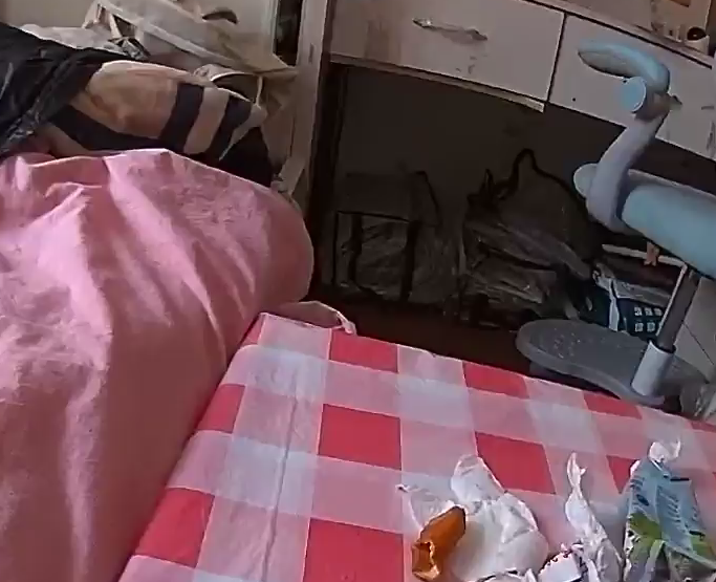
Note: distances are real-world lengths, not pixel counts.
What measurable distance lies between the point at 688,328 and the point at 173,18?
1153mm

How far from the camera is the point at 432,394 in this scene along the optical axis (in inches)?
19.22

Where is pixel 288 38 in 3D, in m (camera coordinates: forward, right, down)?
(1.089, -0.107, -0.455)

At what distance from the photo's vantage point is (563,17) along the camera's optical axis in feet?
3.534

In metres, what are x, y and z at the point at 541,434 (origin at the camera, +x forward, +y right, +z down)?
(0.474, 0.143, 0.104)

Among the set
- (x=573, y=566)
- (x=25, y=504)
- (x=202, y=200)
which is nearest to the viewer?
(x=25, y=504)

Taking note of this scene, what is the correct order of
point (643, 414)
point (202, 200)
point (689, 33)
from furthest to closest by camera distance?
point (689, 33) > point (202, 200) > point (643, 414)

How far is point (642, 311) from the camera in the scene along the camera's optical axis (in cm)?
147.3

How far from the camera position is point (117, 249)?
0.510 meters

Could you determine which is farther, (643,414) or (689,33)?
(689,33)

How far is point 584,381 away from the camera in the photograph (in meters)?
1.100

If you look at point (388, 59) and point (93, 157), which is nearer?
point (93, 157)

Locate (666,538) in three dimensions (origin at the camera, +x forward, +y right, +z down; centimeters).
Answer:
(32.4, 18.4, 13.1)

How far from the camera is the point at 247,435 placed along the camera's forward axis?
0.401 m

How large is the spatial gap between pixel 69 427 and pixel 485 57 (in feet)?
3.361

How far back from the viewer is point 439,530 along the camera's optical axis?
0.343 metres

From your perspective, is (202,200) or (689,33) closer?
(202,200)

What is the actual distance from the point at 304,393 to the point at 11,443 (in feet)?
0.705

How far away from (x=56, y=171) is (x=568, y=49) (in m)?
0.930

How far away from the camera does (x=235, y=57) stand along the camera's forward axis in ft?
3.055

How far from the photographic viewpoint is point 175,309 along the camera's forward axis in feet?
1.543

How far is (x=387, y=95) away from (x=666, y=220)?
1.007 m

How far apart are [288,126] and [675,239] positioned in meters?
0.650
